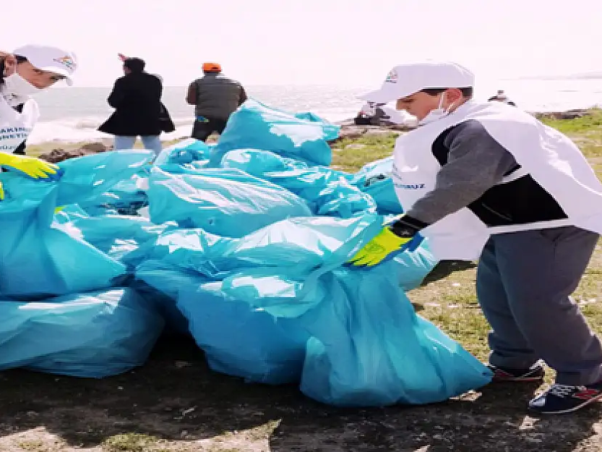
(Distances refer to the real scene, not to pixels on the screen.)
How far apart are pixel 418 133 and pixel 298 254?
538 mm

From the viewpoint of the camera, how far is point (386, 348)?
8.03 feet

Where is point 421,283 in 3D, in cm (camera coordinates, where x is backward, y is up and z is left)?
(-379, -26, -54)

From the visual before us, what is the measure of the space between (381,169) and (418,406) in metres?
1.91

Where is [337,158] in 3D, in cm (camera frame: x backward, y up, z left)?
(-783, 62, -34)

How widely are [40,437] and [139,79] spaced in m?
3.82

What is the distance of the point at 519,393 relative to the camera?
259 centimetres

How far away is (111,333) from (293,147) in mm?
1960

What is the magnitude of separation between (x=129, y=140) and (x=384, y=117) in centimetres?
347

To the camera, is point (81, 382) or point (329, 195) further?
point (329, 195)

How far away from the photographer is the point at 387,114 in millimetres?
2538

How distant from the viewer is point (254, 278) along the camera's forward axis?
103 inches

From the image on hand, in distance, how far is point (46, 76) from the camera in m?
2.90

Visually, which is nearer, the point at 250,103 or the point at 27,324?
the point at 27,324

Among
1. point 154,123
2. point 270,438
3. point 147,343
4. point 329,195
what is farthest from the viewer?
point 154,123

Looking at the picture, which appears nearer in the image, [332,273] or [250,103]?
[332,273]

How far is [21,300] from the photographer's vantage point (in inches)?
109

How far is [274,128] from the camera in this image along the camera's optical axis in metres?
4.47

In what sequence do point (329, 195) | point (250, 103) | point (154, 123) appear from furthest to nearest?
point (154, 123)
point (250, 103)
point (329, 195)

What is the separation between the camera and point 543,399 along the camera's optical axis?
8.04ft

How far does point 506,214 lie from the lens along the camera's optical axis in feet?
7.69

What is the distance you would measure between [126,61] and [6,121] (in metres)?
3.06

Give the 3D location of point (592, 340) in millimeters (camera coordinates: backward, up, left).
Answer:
(-2431, -328, -832)
